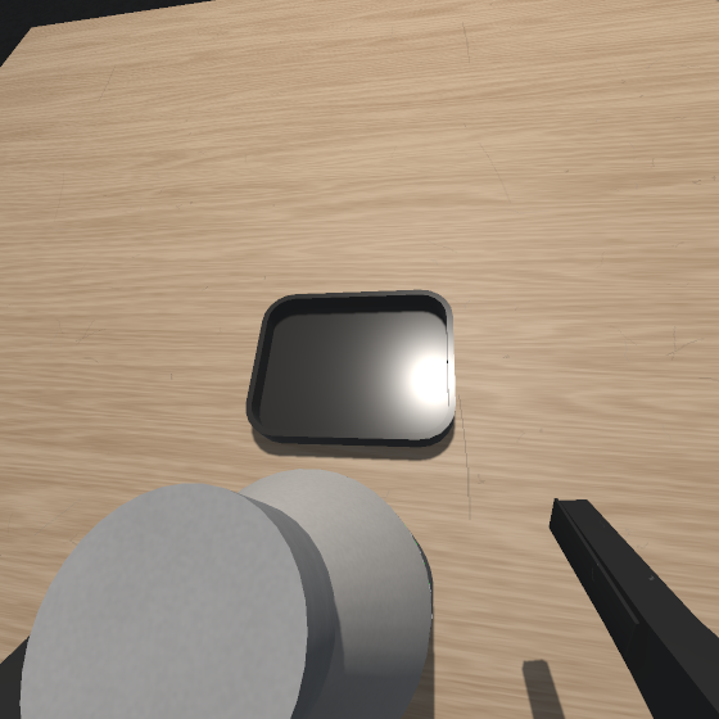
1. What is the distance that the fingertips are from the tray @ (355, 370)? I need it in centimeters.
About 11.6 centimeters straight-line.
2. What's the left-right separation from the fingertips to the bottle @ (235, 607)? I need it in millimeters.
Looks like 14 millimeters left.
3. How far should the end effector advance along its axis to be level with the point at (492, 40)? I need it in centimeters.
Close to 30.9 centimeters.
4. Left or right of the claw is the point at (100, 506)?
I'm going with left.
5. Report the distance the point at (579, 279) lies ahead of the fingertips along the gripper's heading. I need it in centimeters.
The point at (579, 279): 13.7 centimeters.
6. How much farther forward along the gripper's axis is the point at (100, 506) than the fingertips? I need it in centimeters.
About 8.6 centimeters, forward only.
